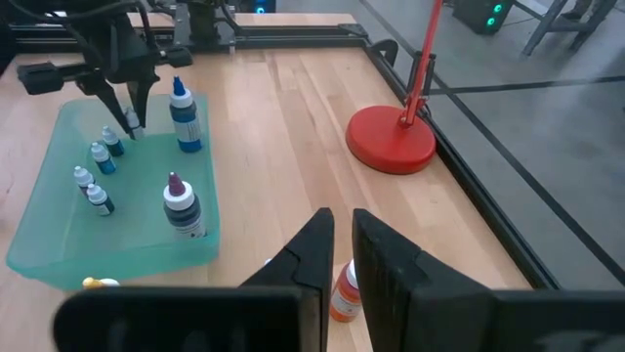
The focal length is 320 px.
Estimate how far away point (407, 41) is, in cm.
299.0
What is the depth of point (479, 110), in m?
2.38
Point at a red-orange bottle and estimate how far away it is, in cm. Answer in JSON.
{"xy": [346, 304], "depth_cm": 31.1}
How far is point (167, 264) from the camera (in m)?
0.34
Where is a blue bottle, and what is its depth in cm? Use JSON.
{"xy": [183, 109], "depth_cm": 41.9}
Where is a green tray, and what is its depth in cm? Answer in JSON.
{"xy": [72, 244], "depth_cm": 35.7}
